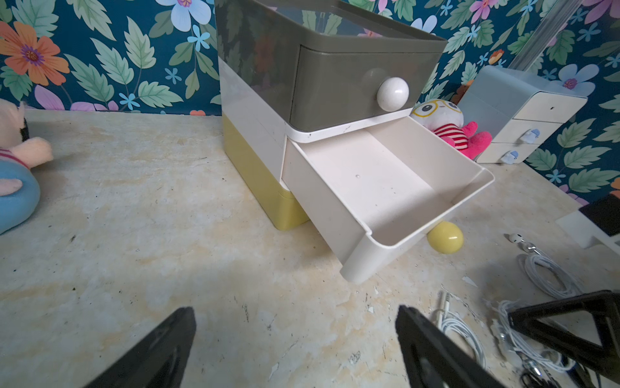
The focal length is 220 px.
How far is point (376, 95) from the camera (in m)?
0.214
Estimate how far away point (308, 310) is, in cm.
23.8
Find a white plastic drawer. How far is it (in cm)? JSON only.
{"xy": [517, 127], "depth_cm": 46.7}
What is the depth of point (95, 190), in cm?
29.1
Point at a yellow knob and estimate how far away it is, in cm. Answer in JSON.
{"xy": [444, 237], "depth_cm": 18.6}
